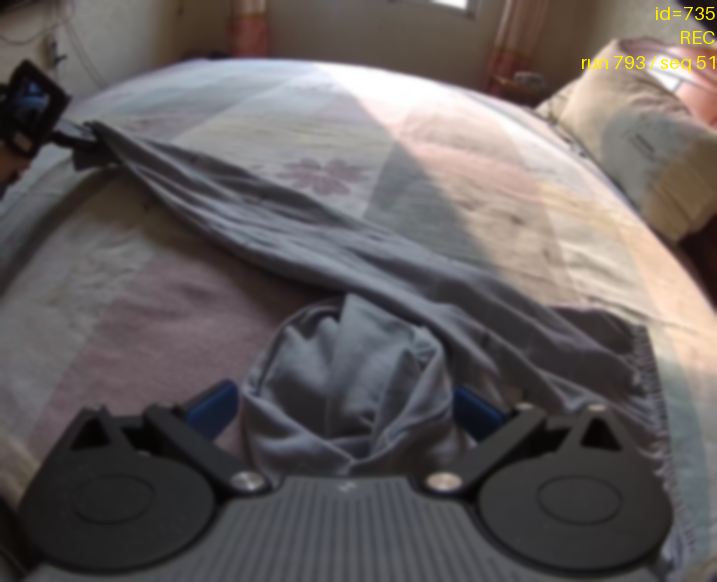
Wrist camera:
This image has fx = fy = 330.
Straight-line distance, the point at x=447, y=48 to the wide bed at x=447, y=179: 84.2 inches.
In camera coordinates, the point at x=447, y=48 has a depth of 67.0 inches.
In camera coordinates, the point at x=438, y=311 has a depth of 7.9 inches.
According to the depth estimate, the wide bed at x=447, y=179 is 16.2 inches from the camera.
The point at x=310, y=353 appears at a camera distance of 7.8 inches.
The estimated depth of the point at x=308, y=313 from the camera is 8.7 inches.
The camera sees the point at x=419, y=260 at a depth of 10.3 inches.
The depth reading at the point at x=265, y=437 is 6.5 inches.
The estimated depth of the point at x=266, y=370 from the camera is 8.0 inches.
